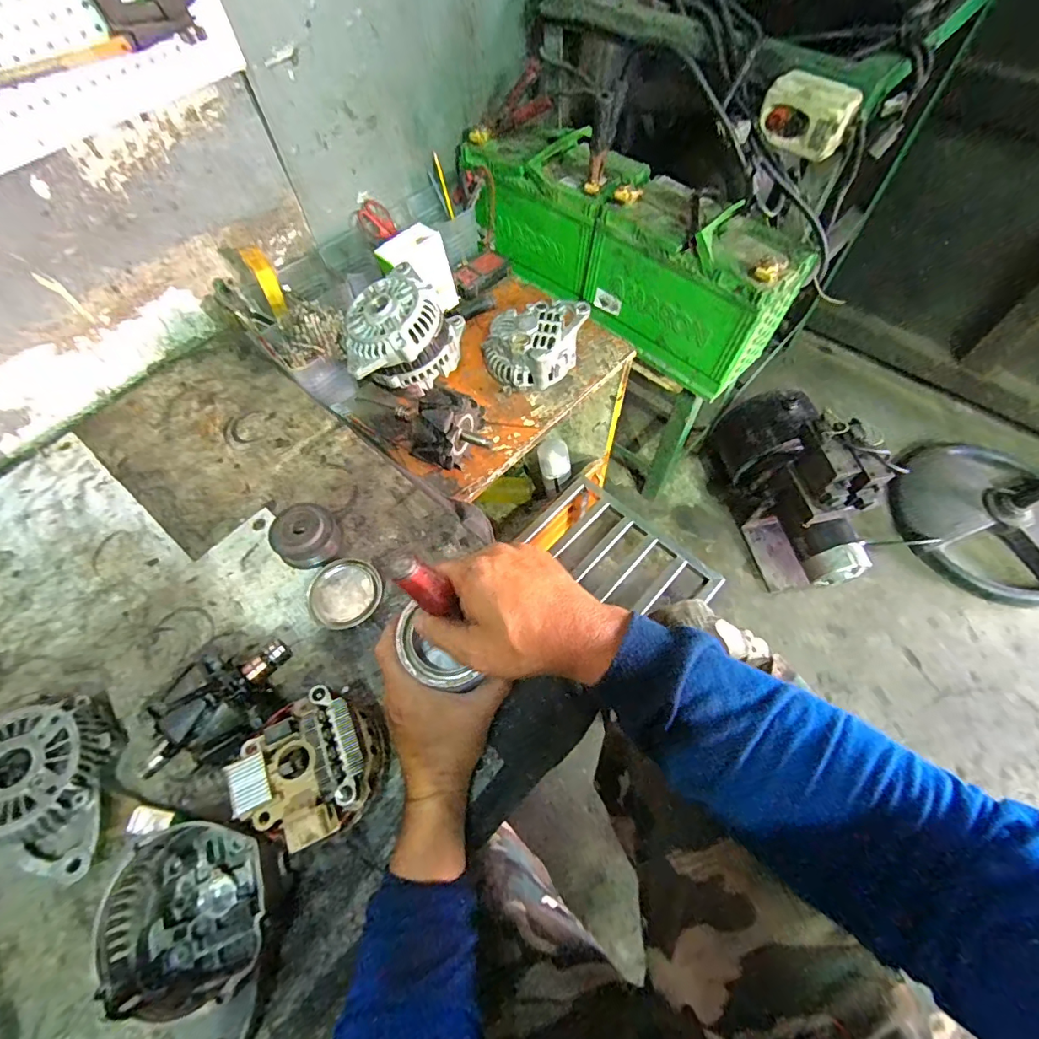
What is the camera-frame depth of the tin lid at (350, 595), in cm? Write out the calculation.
Edges: (306, 594), (383, 594)
Real size across the line of sight ≈ 8.2 cm
Size in pixels = 383 - 306 = 77 px
Focal length ≈ 480 px
Depth = focal length · real size / size in pixels = 480 · 8.2 / 77 = 51.1 cm
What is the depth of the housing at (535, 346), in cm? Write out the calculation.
Edges: (481, 346), (576, 346)
Real size across the line of sight ≈ 14.7 cm
Size in pixels = 576 - 481 = 95 px
Depth = focal length · real size / size in pixels = 480 · 14.7 / 95 = 74.3 cm
